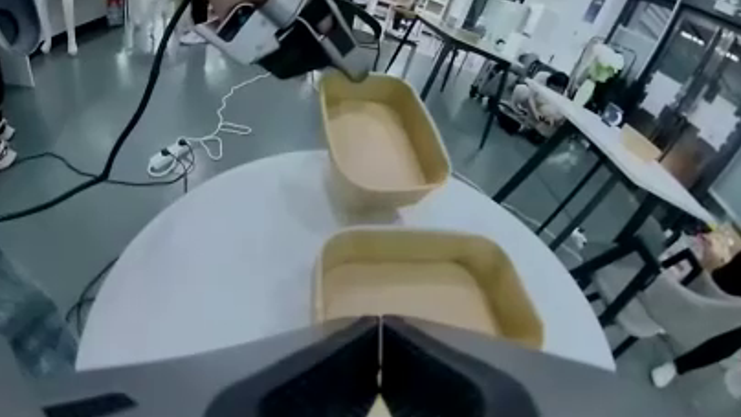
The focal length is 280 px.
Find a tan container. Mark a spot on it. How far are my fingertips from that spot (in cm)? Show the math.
Where the fingertips would meet: pixel (367, 307), depth: about 10.7 cm
Tan container: pixel (387, 151), depth: about 30.7 cm
Forward = object depth - fingertip depth = 30.7 - 10.7 = 20.0 cm
Right of the fingertips: about 1.0 cm
Down from the fingertips: about -8.2 cm
Distance = sqrt(forward^2 + right^2 + down^2) = sqrt(20.0^2 + 1.0^2 + (-8.2)^2) = 21.6 cm
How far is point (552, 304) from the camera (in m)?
0.284
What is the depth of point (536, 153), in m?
1.135
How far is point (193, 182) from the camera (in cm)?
109.8
